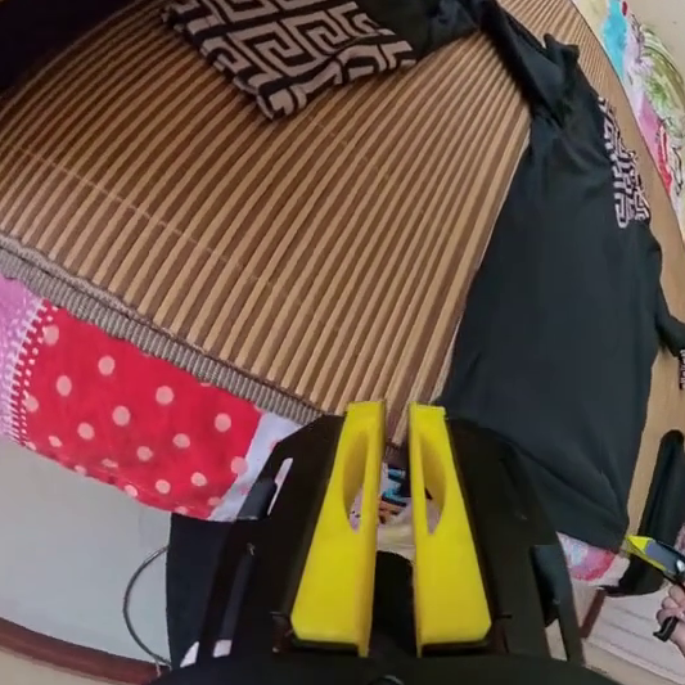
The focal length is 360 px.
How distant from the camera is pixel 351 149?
210 mm

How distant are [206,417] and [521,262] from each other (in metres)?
0.266

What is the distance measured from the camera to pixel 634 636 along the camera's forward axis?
1.364m

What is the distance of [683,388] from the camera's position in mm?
642

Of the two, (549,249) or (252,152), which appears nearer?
(252,152)

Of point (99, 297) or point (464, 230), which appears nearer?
point (99, 297)

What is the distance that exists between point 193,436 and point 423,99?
0.888 ft

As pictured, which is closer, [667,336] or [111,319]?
[111,319]

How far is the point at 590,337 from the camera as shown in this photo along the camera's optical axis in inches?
13.61

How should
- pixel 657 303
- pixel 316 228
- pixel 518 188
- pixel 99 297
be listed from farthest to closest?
pixel 657 303 > pixel 518 188 > pixel 316 228 > pixel 99 297

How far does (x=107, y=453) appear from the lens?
14.3 cm

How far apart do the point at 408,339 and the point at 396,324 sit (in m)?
0.013

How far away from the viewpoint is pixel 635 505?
0.489 m

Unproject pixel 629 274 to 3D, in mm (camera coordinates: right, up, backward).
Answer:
(415, 122, -428)

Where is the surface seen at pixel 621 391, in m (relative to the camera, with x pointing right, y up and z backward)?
(0.374, -0.052, -0.390)

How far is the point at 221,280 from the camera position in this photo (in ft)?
0.558

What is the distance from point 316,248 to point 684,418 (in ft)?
3.480

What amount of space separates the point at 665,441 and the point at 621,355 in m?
0.412

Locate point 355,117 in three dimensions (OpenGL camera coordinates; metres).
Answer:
(0.003, 0.144, -0.212)

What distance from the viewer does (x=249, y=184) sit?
0.592 ft

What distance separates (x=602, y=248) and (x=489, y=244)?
9.55 inches

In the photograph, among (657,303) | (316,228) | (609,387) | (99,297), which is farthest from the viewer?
(657,303)

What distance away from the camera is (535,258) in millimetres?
294
